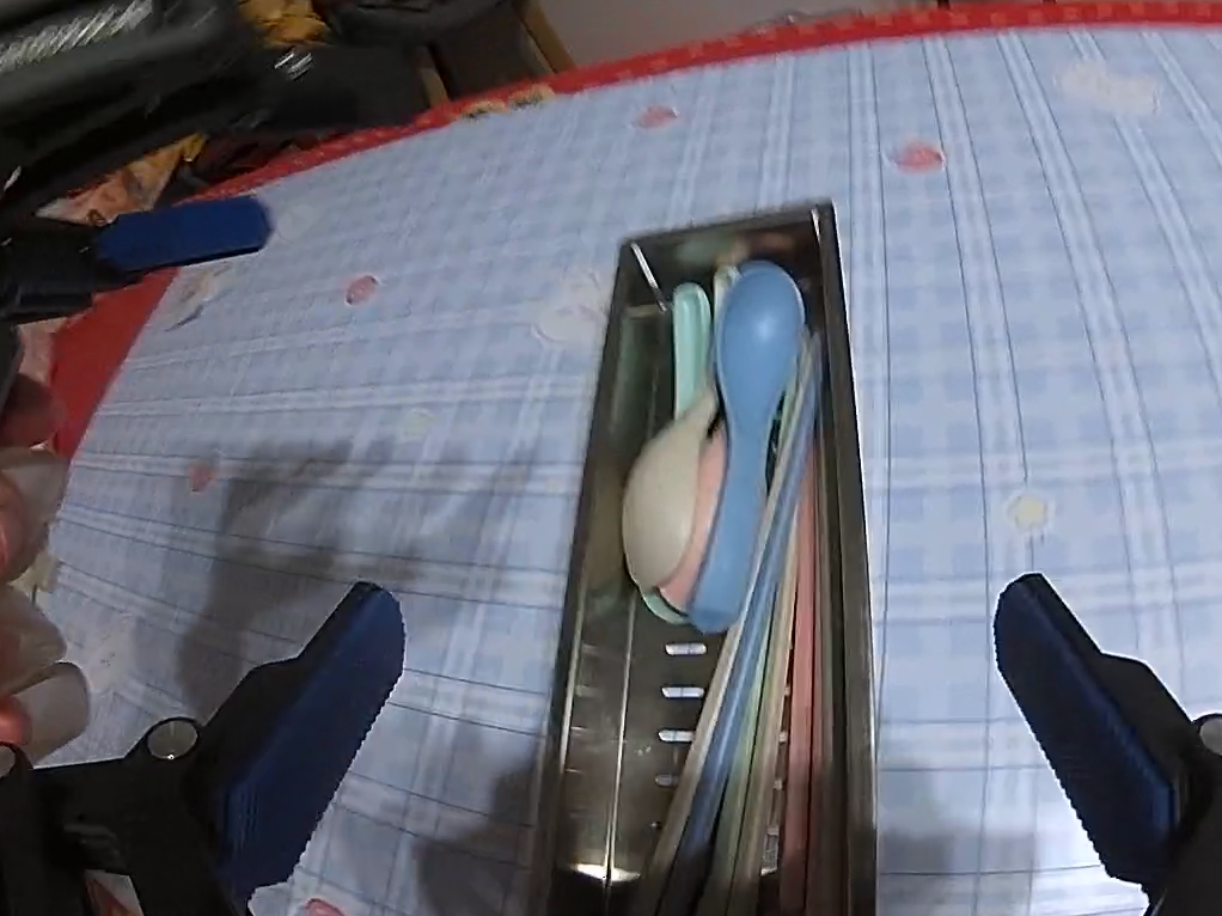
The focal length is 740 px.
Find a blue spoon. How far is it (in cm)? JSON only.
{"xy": [747, 416], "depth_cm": 27.1}
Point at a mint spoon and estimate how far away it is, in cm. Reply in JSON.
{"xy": [694, 327], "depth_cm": 32.4}
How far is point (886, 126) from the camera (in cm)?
39.6
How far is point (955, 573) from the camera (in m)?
0.235
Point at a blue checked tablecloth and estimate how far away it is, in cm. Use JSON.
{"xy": [1178, 356], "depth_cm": 25.3}
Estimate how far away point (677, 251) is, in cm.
32.6
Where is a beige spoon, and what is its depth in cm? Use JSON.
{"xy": [660, 500], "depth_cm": 25.2}
